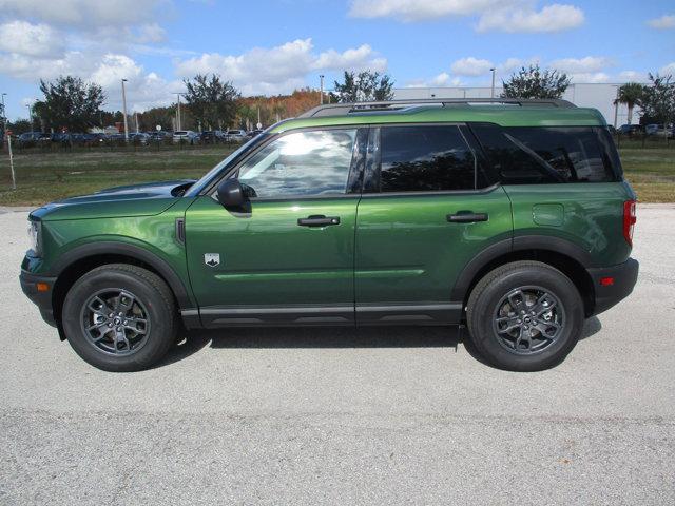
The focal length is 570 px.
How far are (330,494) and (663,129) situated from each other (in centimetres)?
4999

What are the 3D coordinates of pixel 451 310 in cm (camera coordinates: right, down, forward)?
(81, 41, 402)

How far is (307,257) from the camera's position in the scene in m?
3.89

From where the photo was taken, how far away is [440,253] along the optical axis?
390 centimetres

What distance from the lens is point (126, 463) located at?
3020 mm

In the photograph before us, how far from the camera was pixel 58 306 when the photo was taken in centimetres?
418

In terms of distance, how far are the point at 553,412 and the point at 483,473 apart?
2.75 ft

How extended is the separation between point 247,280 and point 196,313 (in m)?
0.45

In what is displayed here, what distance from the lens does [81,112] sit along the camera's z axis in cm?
4816

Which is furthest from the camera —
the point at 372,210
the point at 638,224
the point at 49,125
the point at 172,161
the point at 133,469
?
the point at 49,125

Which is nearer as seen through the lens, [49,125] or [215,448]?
[215,448]

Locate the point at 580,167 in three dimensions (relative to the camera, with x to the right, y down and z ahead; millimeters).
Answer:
(1693, -599, 3969)

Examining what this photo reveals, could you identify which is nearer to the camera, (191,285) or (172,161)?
(191,285)

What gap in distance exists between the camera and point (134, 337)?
13.6 feet

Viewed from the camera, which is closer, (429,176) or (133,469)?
(133,469)

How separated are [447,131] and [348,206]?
2.91 feet

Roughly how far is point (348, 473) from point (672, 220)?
9.47 m

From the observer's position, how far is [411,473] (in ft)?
9.42

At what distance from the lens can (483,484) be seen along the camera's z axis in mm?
2785

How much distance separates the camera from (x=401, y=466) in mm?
2936

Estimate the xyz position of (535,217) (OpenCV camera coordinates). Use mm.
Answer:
(1342, -240, 3867)

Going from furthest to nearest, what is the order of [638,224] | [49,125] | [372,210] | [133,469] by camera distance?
[49,125], [638,224], [372,210], [133,469]

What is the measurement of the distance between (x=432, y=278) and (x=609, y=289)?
125cm
